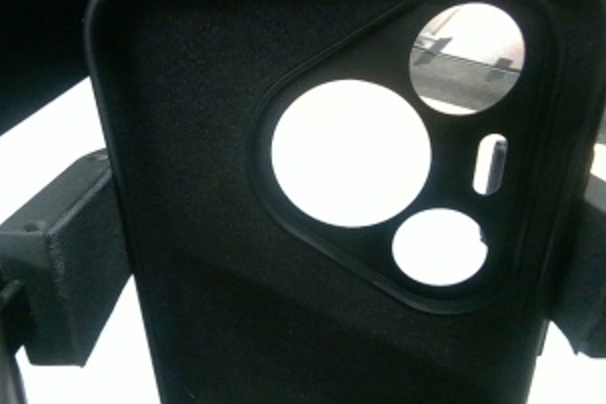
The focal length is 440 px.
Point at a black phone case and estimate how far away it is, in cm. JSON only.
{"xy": [297, 331], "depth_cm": 9.2}
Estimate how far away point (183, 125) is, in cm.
7.9
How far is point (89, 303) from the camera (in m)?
0.079
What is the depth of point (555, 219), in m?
0.078
